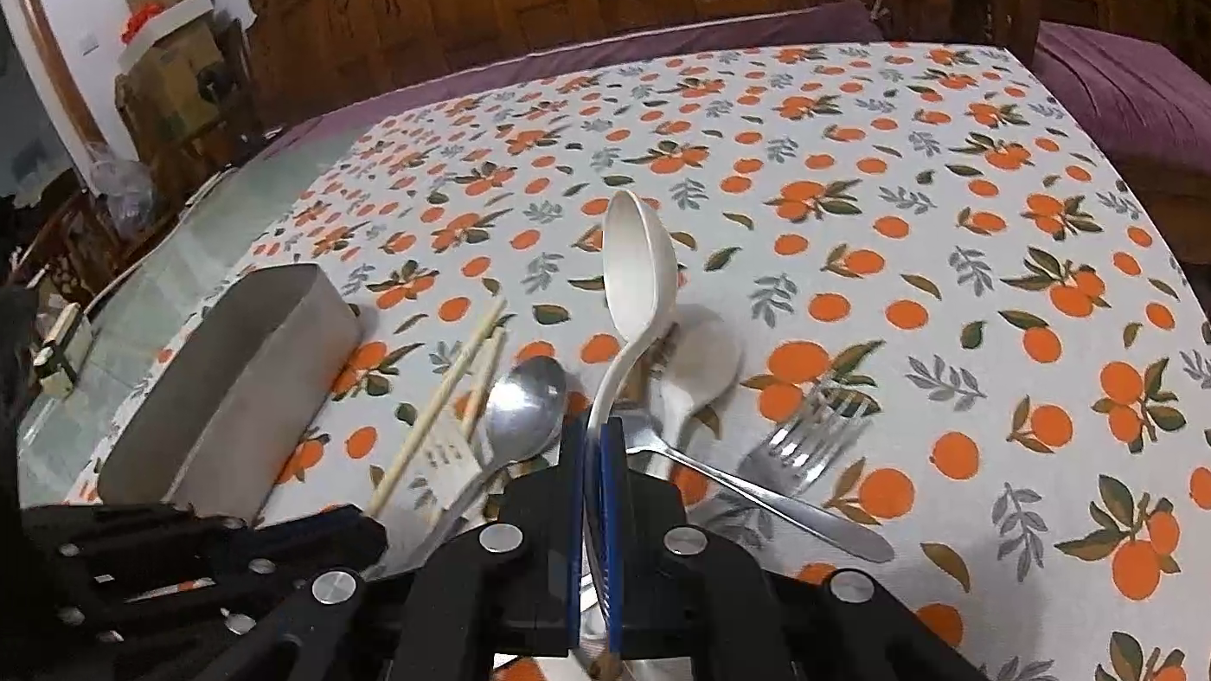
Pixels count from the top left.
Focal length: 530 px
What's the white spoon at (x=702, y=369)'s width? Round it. 3 centimeters
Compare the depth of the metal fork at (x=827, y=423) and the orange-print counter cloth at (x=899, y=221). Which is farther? the orange-print counter cloth
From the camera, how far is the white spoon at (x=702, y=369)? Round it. 22 centimeters
